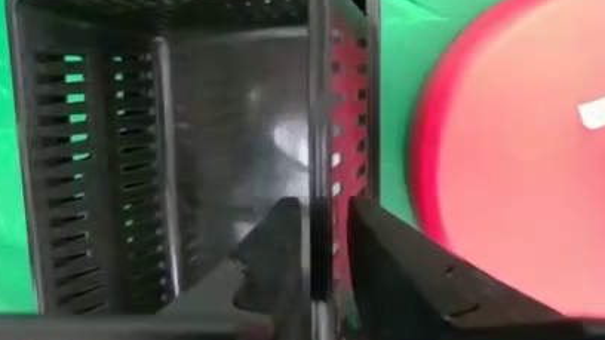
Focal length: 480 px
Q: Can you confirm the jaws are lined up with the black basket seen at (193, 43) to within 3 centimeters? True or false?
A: false
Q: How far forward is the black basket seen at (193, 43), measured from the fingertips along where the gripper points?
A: Something like 10.6 centimeters.
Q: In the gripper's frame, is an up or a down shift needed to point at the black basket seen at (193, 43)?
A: Go up.
